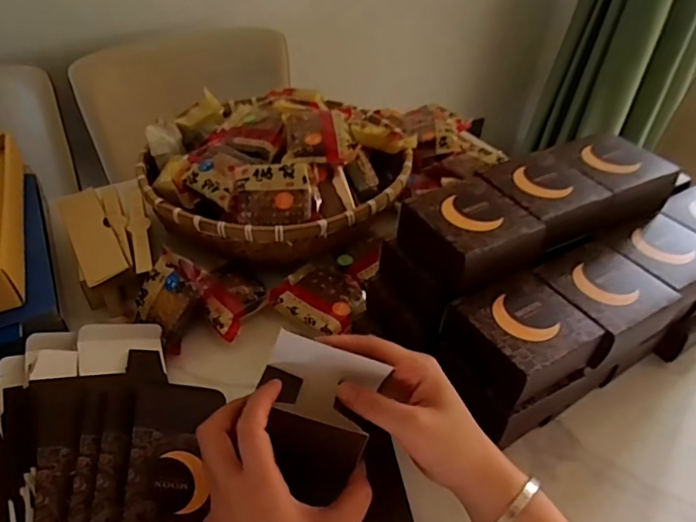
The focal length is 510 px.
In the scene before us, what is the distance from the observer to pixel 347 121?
633 millimetres

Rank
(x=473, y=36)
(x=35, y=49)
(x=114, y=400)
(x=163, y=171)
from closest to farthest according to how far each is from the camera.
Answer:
(x=114, y=400) < (x=163, y=171) < (x=35, y=49) < (x=473, y=36)

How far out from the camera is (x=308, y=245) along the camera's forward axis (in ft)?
1.922

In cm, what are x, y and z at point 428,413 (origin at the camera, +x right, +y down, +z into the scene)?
(5.2, 10.1, 34.5)

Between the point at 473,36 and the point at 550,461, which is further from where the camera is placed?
the point at 473,36

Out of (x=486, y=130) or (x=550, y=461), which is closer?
(x=550, y=461)

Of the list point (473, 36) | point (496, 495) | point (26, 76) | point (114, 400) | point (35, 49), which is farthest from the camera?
point (473, 36)

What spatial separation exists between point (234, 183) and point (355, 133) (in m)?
0.179

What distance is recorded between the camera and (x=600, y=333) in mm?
418

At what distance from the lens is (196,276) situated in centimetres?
55.1

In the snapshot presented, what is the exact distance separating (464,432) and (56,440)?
322 millimetres

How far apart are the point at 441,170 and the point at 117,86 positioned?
655mm

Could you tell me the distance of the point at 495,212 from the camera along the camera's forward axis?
44.6cm

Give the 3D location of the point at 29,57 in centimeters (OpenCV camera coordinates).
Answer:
(-84.5, -54.0, 125.9)

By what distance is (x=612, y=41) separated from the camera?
127.3 centimetres

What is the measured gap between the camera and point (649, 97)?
132.0 cm

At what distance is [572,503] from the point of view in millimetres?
460

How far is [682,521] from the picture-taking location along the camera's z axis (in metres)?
0.458

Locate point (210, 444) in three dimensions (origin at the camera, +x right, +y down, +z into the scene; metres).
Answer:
(-0.094, 0.125, 0.337)

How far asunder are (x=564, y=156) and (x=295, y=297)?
0.998 feet

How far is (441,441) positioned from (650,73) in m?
1.278

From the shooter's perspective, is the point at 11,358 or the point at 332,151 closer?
the point at 11,358

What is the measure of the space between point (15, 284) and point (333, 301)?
32.9cm
